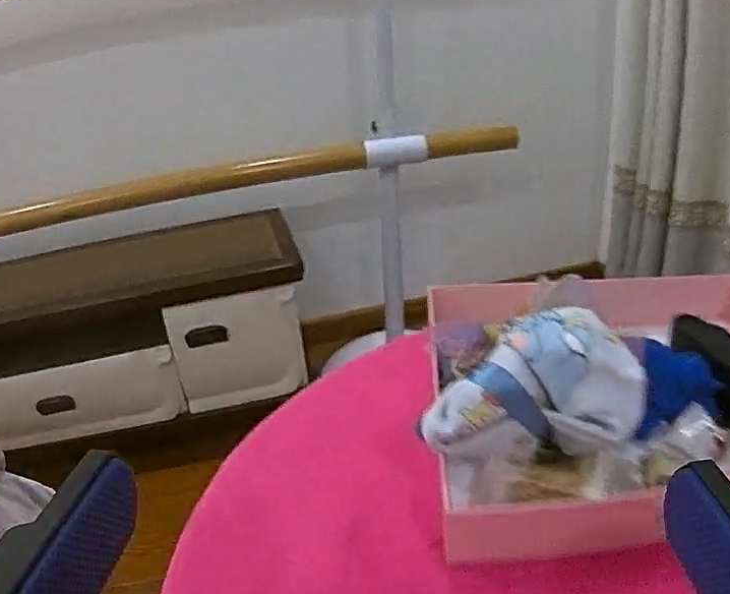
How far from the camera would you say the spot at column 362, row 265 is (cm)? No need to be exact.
Close to 166 cm.

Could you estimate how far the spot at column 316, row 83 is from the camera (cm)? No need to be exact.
148 cm, roughly.

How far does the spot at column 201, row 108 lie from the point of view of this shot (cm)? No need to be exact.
That's 147 cm.

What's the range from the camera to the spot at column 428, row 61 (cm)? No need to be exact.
About 149 cm.

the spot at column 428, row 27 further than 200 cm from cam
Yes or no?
No.

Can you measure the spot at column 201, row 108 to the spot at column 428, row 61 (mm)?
approx 563 mm

